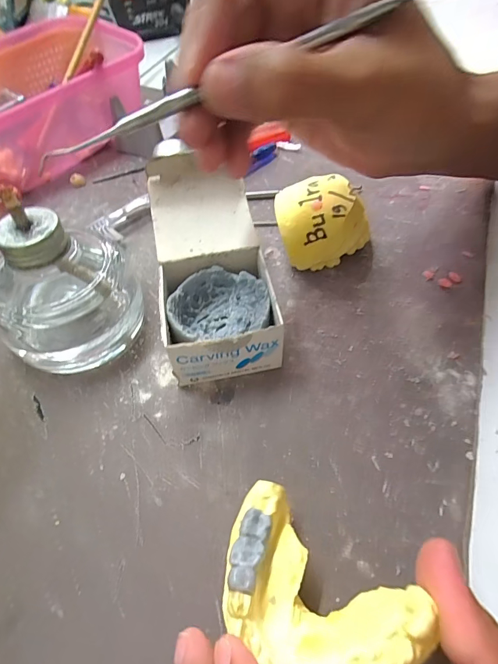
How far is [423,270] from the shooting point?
0.235 meters

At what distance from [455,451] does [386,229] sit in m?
0.149

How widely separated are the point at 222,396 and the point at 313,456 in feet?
0.167

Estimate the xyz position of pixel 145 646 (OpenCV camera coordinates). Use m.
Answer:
(-0.036, 0.110, 0.128)

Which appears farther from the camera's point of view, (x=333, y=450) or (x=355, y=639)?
(x=333, y=450)

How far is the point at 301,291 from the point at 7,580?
0.194 meters

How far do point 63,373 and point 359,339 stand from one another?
6.20 inches

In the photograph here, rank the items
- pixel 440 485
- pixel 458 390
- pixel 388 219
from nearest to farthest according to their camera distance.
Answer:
pixel 440 485 < pixel 458 390 < pixel 388 219

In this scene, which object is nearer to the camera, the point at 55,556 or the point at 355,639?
the point at 355,639

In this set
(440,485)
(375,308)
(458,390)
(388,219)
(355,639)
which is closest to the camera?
(355,639)

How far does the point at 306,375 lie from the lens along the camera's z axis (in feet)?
0.632

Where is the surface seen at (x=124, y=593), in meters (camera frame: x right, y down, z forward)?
(-0.046, 0.098, 0.137)

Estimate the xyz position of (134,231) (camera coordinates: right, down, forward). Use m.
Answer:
(-0.081, -0.071, 0.266)

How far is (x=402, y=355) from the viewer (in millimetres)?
198

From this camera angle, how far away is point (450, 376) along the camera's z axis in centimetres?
19.0

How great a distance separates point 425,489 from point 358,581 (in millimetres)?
46

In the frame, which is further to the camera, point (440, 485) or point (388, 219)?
point (388, 219)

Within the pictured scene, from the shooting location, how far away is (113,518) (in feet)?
0.499

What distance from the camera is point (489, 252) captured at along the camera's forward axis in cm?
24.7

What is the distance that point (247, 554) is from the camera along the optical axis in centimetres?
12.2

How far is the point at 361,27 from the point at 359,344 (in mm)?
132

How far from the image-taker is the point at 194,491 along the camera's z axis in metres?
0.159

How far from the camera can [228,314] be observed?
0.660 ft
